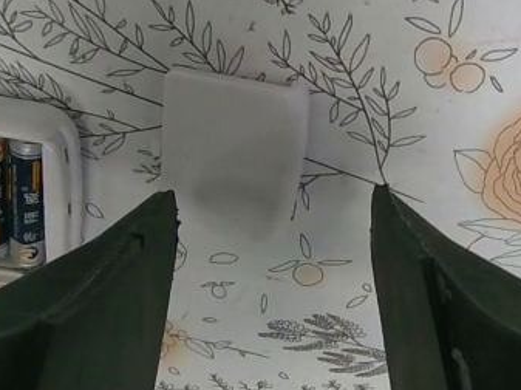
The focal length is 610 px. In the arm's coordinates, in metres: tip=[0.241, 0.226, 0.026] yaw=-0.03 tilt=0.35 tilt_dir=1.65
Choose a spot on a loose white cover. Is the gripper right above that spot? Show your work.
Loose white cover: pixel (232, 147)
Going straight down, the gripper lands at: (275, 172)
Error right in the image ≈ -0.011 m
Error up in the image ≈ 0.008 m
Image right, in the arm's axes = (cos(yaw), sin(yaw)) = (cos(-0.03), sin(-0.03)) = (1.000, -0.030)
Image up, in the arm's axes = (-sin(yaw), cos(yaw)) = (0.030, 1.000)
Move = error right × image right + error up × image up = -0.011 × (1.000, -0.030) + 0.008 × (0.030, 1.000) = (-0.011, 0.008) m
Goal = tip + move = (0.241, 0.226) + (-0.011, 0.008) = (0.230, 0.234) m
Distance to move = √((-0.011)² + 0.008²) = 0.014 m
Lined up (within 0.02 m)? 0.014 < 0.02, so yes
